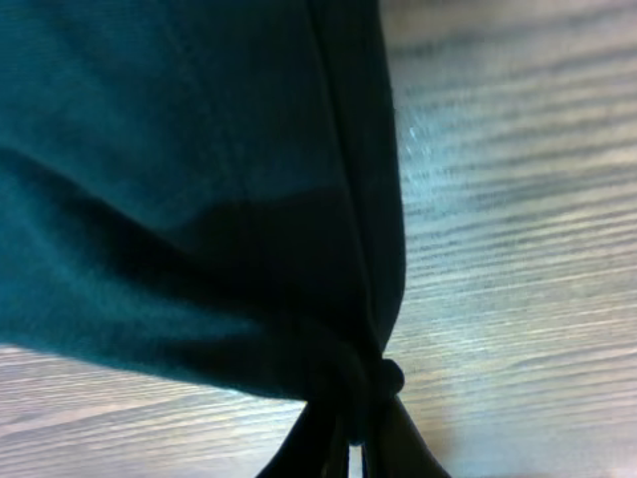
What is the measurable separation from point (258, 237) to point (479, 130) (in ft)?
0.202

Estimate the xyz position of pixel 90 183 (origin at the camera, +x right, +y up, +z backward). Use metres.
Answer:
(-0.055, 0.013, -0.108)

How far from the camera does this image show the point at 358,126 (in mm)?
96

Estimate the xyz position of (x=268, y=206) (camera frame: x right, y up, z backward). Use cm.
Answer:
(-1.2, 0.8, -10.9)

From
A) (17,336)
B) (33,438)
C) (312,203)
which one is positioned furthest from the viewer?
(33,438)

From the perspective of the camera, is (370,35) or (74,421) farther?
(74,421)

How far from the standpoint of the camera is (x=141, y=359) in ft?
0.510

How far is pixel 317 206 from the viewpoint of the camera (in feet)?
0.353

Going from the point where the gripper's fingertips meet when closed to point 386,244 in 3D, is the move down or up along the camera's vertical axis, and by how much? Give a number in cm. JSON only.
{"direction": "up", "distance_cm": 3.3}

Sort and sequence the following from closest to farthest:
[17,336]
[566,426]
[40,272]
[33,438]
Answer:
[40,272] → [17,336] → [566,426] → [33,438]

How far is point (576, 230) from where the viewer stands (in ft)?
0.388

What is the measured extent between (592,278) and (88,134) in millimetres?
148

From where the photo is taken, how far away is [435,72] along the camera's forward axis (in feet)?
0.291

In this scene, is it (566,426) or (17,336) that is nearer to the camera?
(17,336)

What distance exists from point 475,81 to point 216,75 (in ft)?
0.177

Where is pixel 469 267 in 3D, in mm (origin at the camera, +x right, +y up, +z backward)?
(47, -9, -131)

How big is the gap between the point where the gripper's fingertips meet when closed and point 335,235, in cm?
4.0

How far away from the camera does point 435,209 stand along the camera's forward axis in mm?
115

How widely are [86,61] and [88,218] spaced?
0.042 metres

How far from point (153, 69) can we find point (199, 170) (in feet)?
0.078

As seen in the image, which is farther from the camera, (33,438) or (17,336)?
(33,438)

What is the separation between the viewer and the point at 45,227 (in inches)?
4.64

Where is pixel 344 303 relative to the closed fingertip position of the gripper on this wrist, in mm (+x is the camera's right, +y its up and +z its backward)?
(0, 16, -32)

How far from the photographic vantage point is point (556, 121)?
0.095 metres

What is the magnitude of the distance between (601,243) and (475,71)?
0.235 feet

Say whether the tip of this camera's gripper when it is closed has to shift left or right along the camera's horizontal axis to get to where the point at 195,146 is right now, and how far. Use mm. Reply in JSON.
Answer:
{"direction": "left", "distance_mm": 35}

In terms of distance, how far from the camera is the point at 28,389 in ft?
0.646
